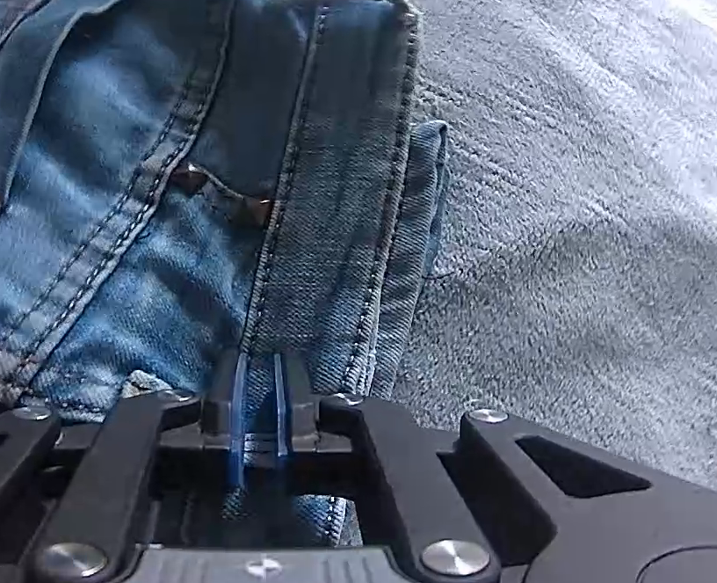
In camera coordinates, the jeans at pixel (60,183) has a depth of 6.1 in.
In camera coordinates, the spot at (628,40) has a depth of 11.4 in.
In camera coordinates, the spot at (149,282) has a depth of 5.9 in.
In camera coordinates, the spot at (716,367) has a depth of 8.3 in.
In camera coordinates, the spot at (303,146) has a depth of 6.5 in.
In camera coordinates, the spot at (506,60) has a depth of 10.4 in.
